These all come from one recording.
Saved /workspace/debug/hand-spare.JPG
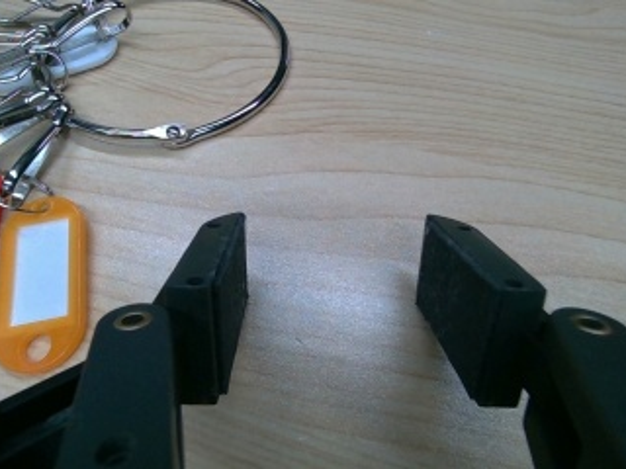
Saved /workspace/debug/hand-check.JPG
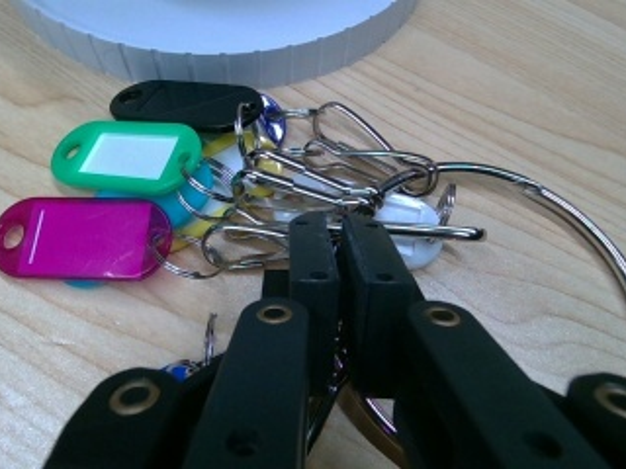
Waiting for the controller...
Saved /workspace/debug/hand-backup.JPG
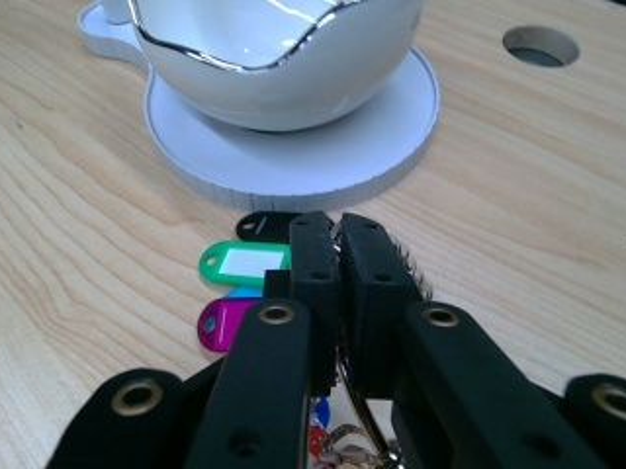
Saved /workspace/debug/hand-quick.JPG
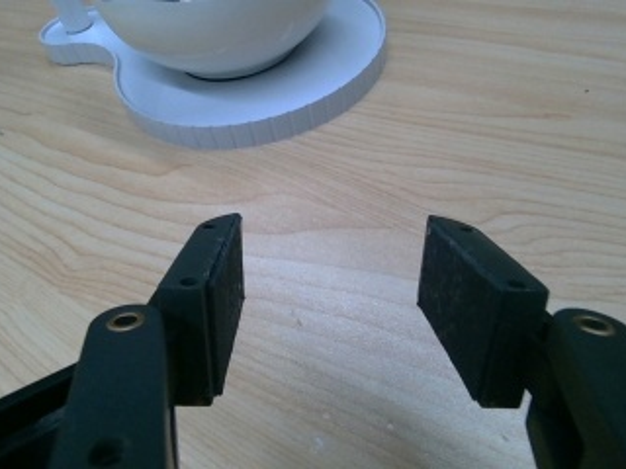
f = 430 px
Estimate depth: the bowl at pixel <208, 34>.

190mm.

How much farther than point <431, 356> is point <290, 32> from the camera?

61mm.

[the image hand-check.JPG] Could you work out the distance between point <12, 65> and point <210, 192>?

85mm.

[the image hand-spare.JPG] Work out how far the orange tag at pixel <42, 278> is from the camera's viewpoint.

105mm.

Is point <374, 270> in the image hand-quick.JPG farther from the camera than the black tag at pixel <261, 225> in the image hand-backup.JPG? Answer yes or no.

No.

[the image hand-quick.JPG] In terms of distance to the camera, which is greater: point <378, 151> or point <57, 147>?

Point <57, 147>.

